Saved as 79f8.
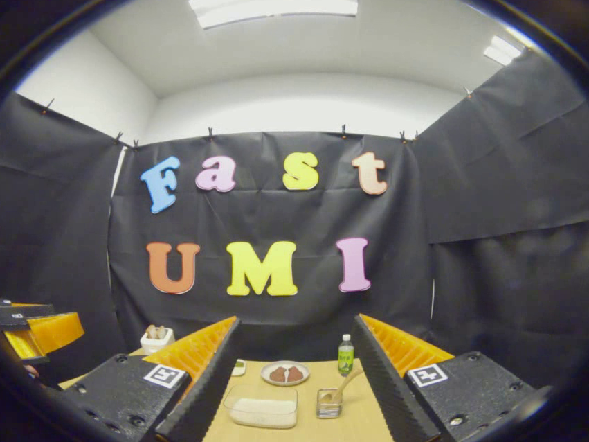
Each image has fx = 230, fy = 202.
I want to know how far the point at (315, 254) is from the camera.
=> 111.7 cm
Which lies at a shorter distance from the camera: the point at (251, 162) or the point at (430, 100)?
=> the point at (251, 162)
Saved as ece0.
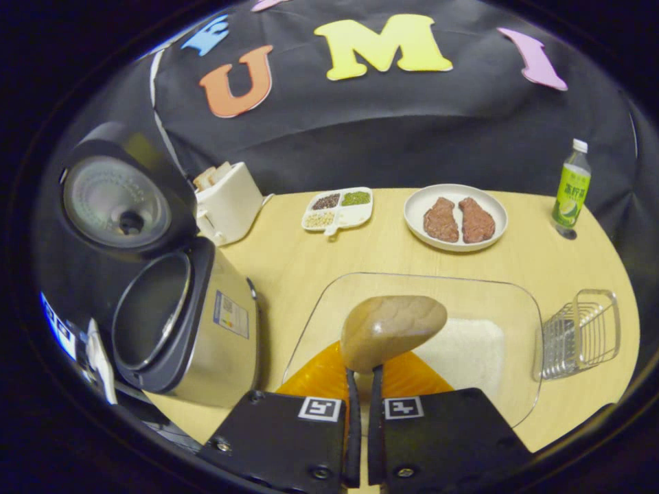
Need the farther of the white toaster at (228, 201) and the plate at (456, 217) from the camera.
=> the white toaster
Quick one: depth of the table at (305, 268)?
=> 40.9 cm
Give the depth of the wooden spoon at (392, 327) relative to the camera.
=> 7.3 cm
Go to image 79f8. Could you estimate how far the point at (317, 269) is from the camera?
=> 109.4 cm
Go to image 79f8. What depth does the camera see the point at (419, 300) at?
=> 99.4 cm
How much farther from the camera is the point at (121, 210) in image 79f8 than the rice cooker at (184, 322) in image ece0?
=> 82.0 cm
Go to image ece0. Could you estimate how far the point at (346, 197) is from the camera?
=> 54.1 cm
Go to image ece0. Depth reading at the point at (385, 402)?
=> 6.2 cm
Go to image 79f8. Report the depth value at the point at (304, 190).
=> 121.3 cm
